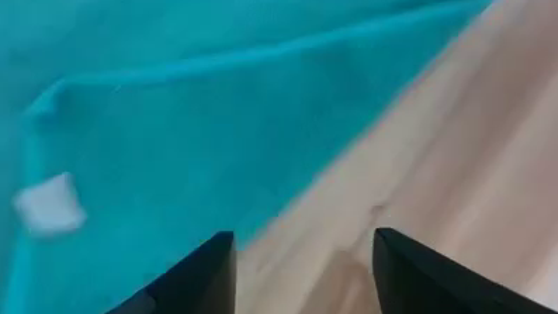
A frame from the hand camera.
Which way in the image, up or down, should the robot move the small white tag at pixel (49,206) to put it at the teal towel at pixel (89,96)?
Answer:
Up
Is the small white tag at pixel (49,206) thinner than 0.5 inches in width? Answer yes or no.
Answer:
No
